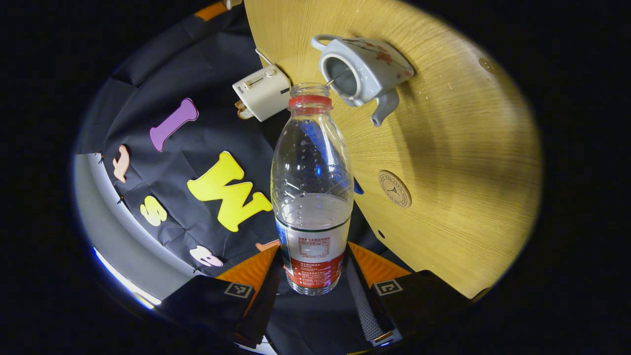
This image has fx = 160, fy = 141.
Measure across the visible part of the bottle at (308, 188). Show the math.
Actual size ≈ 5.6 cm
Opposite edges: (270, 189), (352, 188)
Size in the image = √((352 - 270)² + (189 - 188)²) = 82 px
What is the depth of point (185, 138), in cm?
50.9
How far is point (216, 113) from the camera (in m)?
0.519
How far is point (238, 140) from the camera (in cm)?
55.6
